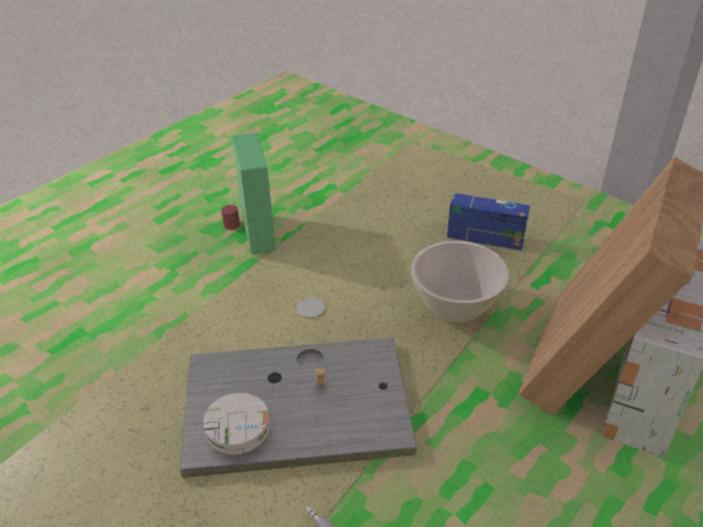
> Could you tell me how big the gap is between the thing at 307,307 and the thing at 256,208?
79 mm
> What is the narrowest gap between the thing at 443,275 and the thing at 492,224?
53 mm
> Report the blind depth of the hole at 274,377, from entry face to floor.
8 mm
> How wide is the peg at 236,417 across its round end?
47 mm
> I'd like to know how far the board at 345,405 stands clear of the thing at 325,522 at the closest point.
36 mm
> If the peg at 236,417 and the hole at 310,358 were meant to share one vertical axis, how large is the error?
85 mm
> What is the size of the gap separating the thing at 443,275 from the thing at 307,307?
83 mm
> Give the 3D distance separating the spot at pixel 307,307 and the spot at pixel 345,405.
122 mm
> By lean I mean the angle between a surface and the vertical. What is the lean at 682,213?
70°
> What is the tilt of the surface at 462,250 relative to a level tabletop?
74°
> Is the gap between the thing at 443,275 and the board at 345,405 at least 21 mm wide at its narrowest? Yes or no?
Yes
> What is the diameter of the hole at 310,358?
22 mm
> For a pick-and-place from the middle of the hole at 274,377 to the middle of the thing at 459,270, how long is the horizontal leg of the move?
178 mm
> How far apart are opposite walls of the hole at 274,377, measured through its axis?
12 mm
